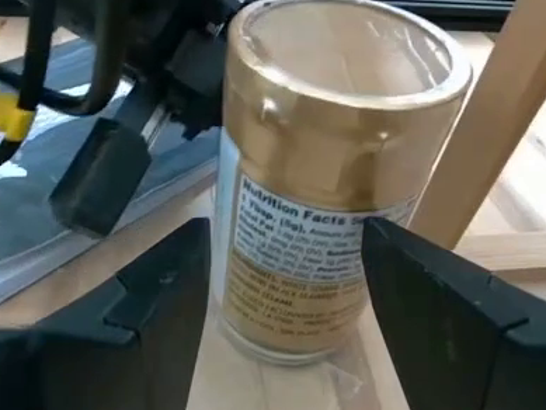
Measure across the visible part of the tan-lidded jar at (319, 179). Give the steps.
Real size ~ 5.5 cm
Edge pixels: (220, 170), (424, 189)
Size in pixels = sqrt((424 - 220)**2 + (189 - 170)**2) = 205 px
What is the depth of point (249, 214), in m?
0.124
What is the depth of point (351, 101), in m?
0.097
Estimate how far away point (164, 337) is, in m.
0.067
